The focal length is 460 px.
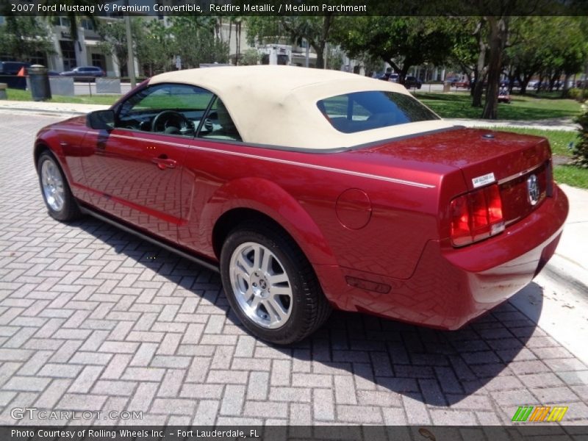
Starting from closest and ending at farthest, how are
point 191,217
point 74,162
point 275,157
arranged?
point 275,157
point 191,217
point 74,162

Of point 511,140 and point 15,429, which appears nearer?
point 15,429

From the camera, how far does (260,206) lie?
2654 millimetres

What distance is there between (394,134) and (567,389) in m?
1.77

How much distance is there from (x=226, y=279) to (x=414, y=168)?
151cm

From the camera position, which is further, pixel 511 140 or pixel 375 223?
pixel 511 140

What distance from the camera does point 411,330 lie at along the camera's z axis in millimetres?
3174

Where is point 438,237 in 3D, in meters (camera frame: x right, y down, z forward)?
(0.65, 0.07, 2.07)

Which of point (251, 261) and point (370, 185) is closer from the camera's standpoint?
point (370, 185)

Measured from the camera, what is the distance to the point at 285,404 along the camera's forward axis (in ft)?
8.00

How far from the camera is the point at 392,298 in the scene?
2287mm

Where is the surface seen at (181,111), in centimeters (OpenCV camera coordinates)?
(-101, -98, 412)

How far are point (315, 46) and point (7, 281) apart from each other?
2654 centimetres

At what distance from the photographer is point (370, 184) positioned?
2.23m

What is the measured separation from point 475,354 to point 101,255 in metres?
3.34

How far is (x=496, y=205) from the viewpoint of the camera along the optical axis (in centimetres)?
231

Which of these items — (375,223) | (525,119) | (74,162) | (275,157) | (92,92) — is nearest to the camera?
(375,223)

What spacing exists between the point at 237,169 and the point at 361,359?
4.59ft

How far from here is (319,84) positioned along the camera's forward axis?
3.09 m

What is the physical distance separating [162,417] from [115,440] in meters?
0.24

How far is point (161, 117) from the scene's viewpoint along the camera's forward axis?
3.88 m

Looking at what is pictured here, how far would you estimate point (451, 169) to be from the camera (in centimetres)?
214

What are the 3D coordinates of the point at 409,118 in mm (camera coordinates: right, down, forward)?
(830, -730, 3283)
